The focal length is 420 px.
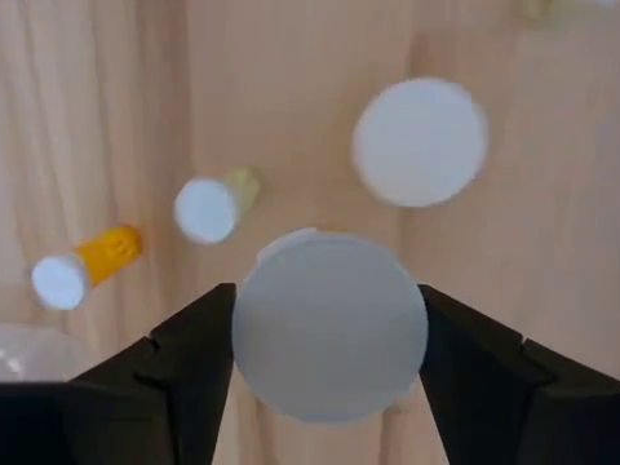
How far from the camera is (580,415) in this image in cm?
5.3

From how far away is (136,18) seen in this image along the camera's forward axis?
0.679 ft

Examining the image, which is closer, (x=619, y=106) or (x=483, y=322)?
(x=483, y=322)

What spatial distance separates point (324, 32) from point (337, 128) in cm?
4.6

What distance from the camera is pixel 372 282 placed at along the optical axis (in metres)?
0.092

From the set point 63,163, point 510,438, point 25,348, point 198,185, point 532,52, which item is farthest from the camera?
point 25,348

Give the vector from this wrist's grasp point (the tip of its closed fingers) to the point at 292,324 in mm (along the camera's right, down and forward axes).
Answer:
(-8, 1, -16)

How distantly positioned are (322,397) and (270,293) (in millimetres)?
27

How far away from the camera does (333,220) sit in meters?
0.229

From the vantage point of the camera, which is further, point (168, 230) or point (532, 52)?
point (168, 230)

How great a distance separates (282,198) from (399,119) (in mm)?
95

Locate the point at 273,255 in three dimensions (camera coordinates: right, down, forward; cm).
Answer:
(-0.8, 0.5, 9.2)

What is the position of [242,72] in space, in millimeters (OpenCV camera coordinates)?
(-35, -81, 211)

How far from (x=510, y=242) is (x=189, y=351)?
20.2 cm

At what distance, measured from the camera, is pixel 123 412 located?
1.87 inches

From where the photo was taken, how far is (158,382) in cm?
5.9

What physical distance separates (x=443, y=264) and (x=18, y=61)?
25.6 centimetres

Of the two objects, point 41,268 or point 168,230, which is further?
point 168,230

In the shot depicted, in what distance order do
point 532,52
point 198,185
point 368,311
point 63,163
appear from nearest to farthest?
point 368,311 → point 198,185 → point 532,52 → point 63,163

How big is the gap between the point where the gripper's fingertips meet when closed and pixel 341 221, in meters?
0.123

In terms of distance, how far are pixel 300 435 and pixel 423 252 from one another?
0.146 m

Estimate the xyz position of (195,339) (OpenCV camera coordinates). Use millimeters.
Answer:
(-21, 19, 74)

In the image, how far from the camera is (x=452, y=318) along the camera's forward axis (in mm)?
86

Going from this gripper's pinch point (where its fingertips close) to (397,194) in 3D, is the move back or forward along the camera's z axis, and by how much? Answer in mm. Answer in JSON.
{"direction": "forward", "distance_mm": 45}

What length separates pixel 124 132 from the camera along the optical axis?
22.4 cm

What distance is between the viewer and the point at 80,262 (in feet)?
0.618

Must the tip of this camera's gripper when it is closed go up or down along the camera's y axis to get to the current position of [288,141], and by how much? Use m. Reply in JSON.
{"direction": "up", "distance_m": 0.068}
